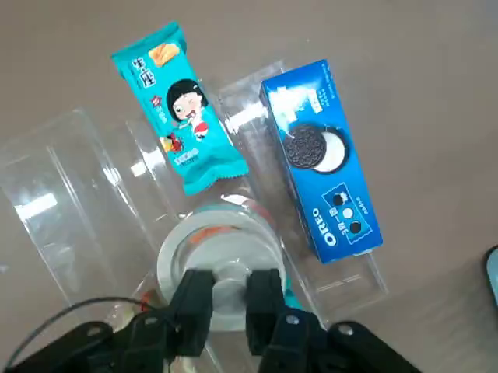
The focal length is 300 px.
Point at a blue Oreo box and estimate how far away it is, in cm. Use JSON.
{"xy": [301, 99], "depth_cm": 26.0}
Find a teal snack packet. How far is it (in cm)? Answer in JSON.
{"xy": [154, 66], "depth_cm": 21.8}
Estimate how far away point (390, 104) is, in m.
0.343
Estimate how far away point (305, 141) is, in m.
0.263
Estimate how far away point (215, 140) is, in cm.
22.3
